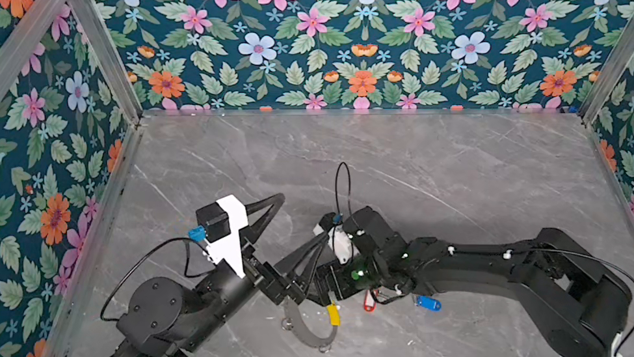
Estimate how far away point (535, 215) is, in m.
1.034
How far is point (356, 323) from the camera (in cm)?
89.0
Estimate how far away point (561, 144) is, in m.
1.171
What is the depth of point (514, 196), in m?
1.080
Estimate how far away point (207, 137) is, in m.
1.188
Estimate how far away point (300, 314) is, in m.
0.903
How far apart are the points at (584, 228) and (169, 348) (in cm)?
87.3
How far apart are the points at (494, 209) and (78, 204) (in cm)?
90.6
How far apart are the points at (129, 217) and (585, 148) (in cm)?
106.8
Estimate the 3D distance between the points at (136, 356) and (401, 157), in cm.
75.7
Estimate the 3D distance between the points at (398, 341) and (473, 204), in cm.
34.8
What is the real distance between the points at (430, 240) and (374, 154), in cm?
45.4
